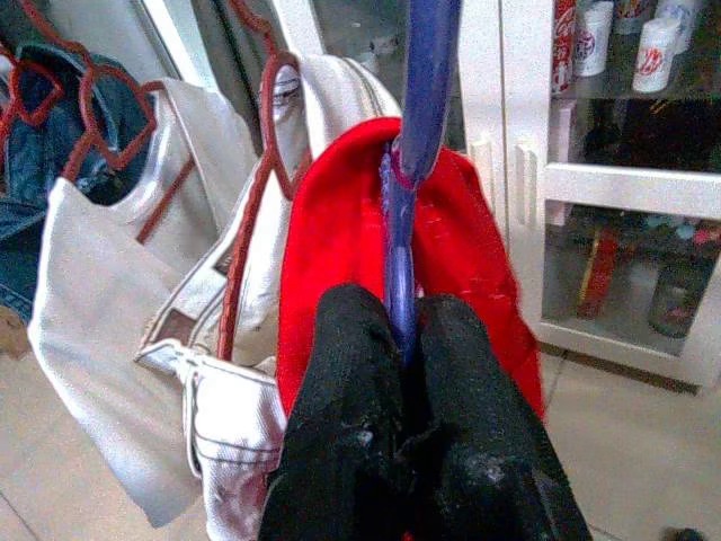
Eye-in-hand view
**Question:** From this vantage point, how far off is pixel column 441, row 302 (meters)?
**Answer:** 0.087 m from the camera.

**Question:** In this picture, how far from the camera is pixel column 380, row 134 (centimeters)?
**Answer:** It's about 13.8 cm away.

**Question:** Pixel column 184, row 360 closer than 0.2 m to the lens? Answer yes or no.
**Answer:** No.

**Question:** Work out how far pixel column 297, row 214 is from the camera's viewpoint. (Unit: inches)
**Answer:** Around 5.6 in.

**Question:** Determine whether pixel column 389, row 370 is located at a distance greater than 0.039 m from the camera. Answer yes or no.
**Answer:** Yes.

